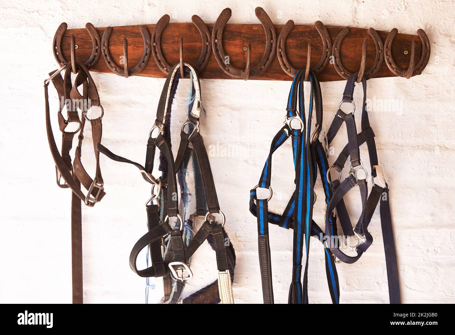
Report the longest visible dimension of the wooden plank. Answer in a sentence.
Based on the photo, the length of the wooden plank is estimated at 0.827 m.
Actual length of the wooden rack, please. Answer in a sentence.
Measured end to end, the wooden rack is approximately 0.869 m.
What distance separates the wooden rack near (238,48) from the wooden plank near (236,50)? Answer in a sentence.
The estimated distance from the wooden plank near (236,50) to the wooden rack near (238,48) is 0.007 m.
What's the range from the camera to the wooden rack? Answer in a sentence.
The camera sees the wooden rack at a depth of 0.991 m.
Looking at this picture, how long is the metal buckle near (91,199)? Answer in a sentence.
Tip to tip, the metal buckle near (91,199) measures about 0.064 m.
